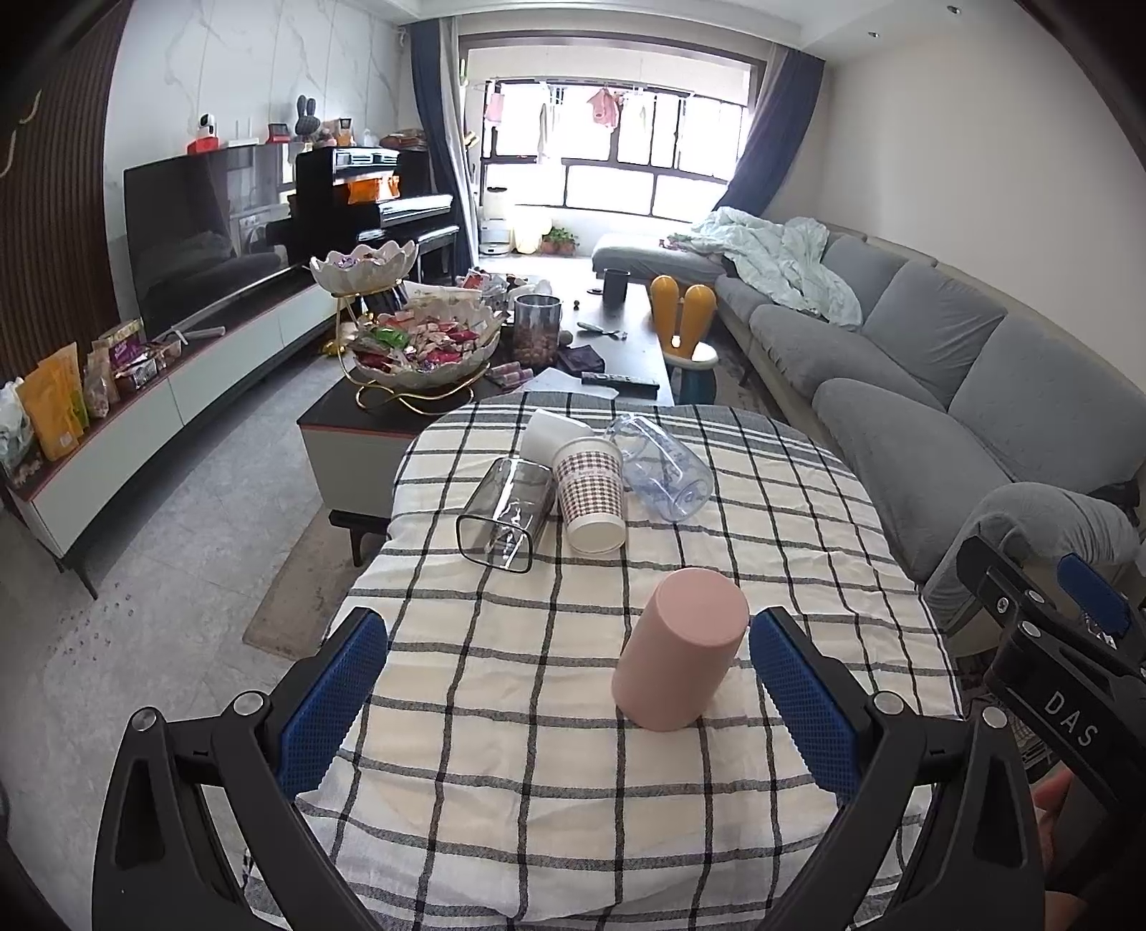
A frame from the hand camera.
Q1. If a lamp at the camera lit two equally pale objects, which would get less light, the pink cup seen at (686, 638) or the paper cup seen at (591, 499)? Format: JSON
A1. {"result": "the paper cup"}

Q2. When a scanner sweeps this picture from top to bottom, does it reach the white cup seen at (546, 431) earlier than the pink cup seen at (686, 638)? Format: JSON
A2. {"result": "yes"}

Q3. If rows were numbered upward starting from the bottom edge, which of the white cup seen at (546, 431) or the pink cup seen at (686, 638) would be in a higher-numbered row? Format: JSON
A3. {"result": "the white cup"}

